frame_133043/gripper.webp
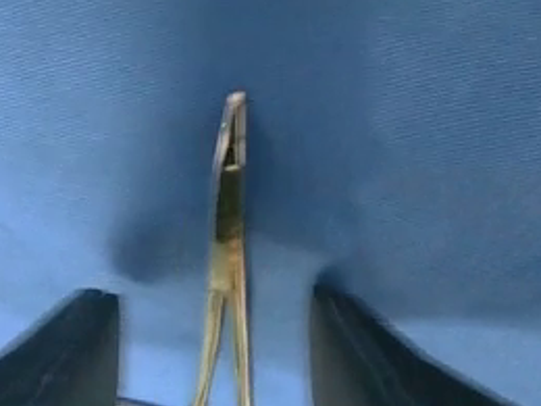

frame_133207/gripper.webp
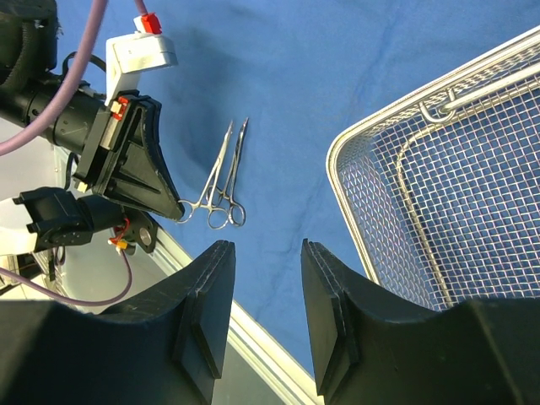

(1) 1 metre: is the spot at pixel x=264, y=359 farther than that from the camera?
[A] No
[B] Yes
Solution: A
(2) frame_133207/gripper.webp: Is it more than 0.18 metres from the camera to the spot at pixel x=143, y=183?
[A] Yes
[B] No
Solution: A
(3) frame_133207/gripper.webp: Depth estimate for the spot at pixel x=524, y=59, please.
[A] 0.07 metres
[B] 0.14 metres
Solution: B
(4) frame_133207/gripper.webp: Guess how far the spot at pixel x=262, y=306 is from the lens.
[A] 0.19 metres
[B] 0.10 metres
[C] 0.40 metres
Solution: C
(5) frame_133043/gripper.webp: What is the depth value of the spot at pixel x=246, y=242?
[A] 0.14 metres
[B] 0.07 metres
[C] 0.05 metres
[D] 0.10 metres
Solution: A
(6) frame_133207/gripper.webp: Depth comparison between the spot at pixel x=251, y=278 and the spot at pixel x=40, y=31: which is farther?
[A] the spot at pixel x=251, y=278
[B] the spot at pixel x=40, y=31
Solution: A
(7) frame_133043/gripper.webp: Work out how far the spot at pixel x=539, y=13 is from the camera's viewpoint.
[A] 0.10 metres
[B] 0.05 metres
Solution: A
